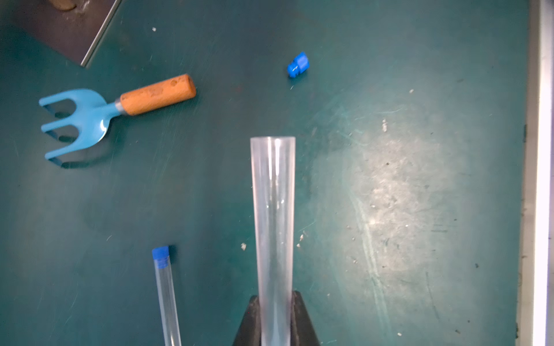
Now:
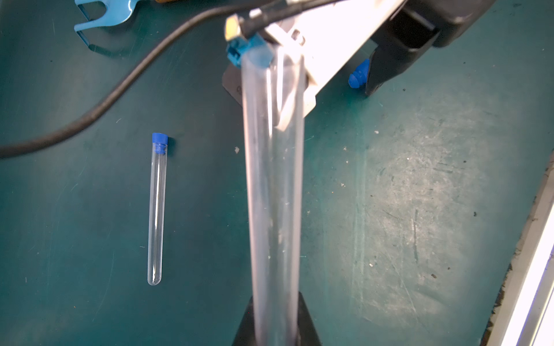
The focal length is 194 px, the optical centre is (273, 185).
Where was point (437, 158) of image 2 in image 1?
[431, 221]
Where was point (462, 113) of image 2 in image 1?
[442, 176]
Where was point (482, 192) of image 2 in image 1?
[476, 244]
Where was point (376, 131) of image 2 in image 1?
[373, 205]
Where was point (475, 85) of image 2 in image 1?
[446, 150]
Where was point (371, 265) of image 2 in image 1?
[400, 334]
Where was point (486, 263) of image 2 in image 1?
[496, 308]
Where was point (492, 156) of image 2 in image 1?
[476, 210]
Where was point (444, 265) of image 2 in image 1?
[462, 319]
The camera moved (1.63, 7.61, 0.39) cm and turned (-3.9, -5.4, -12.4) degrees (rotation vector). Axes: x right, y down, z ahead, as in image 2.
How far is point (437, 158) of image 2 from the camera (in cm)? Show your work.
Same point in image 1: (431, 221)
Lens distortion: small
Without the rotation = (431, 221) rotated by (3.9, 5.4, 12.4) degrees = (450, 247)
Parallax in y = 247 - 158 = 89 px
Pixels from centre = 247 - 185 = 62 px
Depth = (focal length · move down - pixels from centre · move ahead) / parallax = (194 · 7.61 - 62 · 0.39) / 89 = (1476.34 - 24.18) / 89 = 1452.16 / 89 = 16.3 cm
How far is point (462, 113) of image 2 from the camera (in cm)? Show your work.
Same point in image 1: (442, 176)
Lens distortion: small
Without the rotation = (442, 176) rotated by (3.9, 5.4, 12.4) degrees = (476, 203)
Parallax in y = 203 - 113 = 90 px
Pixels from centre = 203 - 185 = 18 px
Depth = (focal length · move down - pixels from centre · move ahead) / parallax = (194 · 7.61 - 18 · 0.39) / 90 = (1476.34 - 7.02) / 90 = 1469.32 / 90 = 16.3 cm
